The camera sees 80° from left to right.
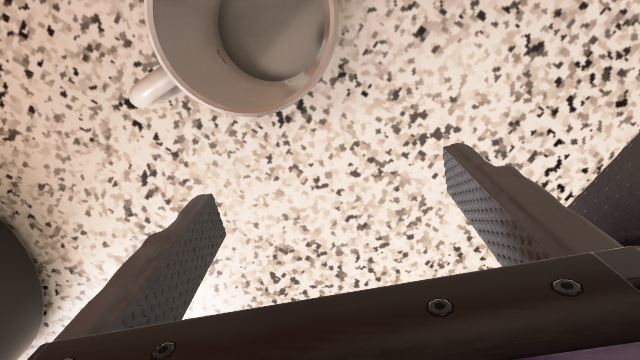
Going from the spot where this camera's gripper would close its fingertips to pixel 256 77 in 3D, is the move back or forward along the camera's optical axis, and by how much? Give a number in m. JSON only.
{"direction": "forward", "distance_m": 0.067}

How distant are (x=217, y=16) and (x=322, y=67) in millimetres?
114

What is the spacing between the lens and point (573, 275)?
6.5cm

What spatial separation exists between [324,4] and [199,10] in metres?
0.069

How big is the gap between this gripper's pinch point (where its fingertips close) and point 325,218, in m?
0.110

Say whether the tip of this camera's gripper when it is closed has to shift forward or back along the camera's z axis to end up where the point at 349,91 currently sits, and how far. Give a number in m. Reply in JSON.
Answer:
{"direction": "forward", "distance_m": 0.075}

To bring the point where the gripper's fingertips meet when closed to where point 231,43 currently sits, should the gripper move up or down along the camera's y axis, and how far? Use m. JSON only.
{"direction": "up", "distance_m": 0.094}

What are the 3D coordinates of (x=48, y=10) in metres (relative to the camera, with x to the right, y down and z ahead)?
(-0.174, -0.109, 0.246)

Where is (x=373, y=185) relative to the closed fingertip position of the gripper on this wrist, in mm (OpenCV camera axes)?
(35, -2, 98)

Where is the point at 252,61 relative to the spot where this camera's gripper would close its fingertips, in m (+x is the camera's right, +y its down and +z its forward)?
(-0.048, -0.083, 0.063)

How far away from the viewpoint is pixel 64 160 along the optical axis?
0.921ft

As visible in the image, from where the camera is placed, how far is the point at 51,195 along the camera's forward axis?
29.1cm

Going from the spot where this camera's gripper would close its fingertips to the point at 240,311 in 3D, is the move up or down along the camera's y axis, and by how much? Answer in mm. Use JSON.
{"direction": "down", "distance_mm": 20}

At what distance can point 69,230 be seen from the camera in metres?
0.301

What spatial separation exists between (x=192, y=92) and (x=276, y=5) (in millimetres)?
102

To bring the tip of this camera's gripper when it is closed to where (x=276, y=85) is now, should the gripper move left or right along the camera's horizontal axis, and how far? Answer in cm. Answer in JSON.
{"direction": "left", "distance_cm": 3.1}

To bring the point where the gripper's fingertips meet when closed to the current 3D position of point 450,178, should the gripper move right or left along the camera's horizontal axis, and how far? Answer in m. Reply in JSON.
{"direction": "right", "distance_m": 0.053}

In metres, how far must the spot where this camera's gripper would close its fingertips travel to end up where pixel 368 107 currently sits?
0.100

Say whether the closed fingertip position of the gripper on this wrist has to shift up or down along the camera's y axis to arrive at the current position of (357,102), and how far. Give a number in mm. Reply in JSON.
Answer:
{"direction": "up", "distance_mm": 59}

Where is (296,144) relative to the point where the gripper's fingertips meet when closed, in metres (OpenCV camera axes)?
(-0.021, -0.032, 0.088)
